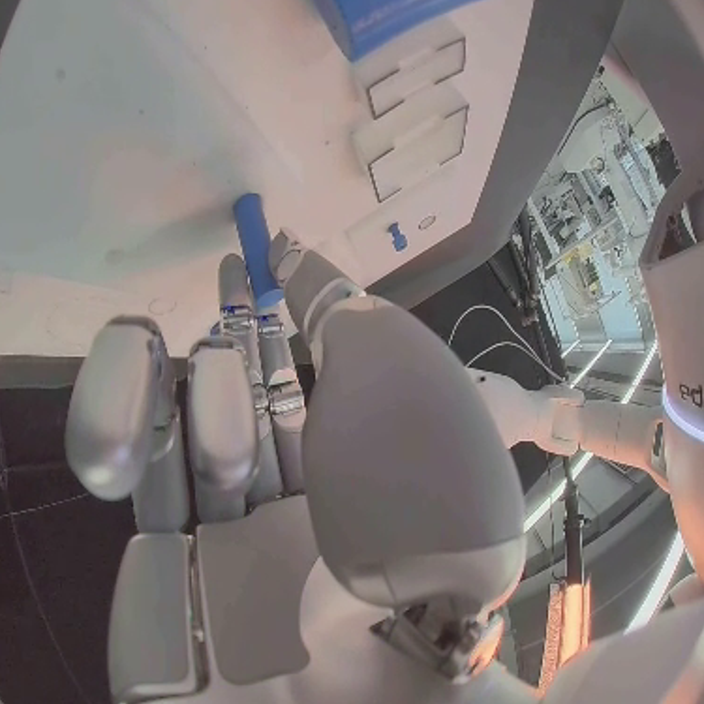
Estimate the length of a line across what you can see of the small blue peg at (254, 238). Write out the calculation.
Physical size ≈ 5.6 cm
Edges: (244, 194), (270, 304)
Size in pixels = √((270 - 244)² + (304 - 194)²) = 113 px
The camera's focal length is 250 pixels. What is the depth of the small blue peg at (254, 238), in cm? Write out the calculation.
Distance = focal length · physical size / size in pixels = 250 · 5.6 / 113 = 12.4 cm
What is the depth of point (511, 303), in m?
0.671
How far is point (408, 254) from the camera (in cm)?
33.0
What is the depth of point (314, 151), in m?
0.129
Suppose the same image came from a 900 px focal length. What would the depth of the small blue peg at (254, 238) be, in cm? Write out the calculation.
Distance = focal length · physical size / size in pixels = 900 · 5.6 / 113 = 44.6 cm
